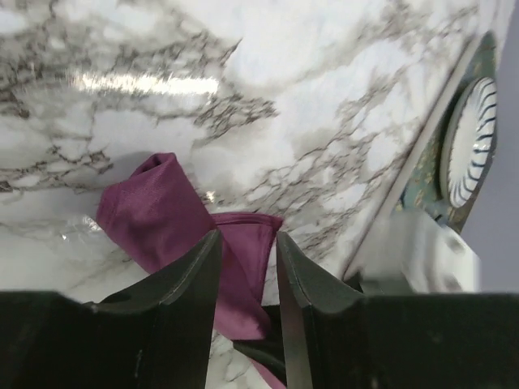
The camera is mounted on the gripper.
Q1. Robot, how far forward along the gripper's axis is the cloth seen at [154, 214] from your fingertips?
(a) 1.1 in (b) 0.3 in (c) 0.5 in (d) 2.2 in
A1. a

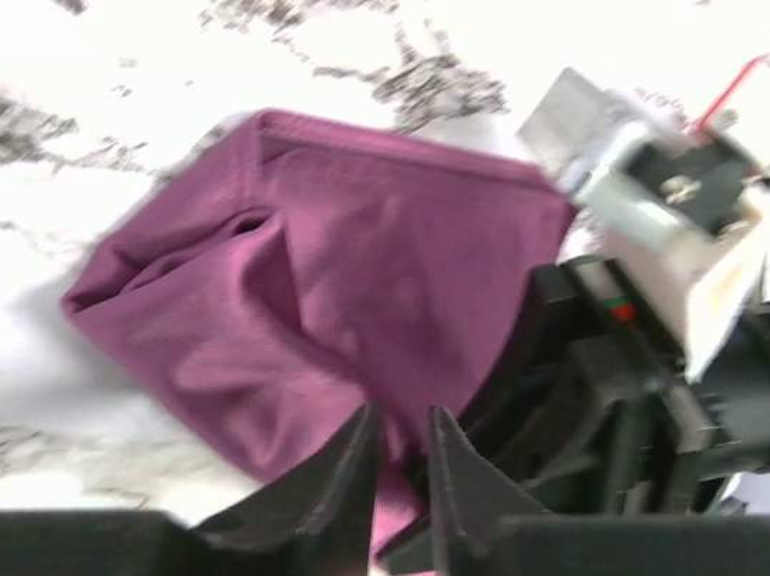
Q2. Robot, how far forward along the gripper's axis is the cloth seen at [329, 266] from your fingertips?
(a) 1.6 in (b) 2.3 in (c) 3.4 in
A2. b

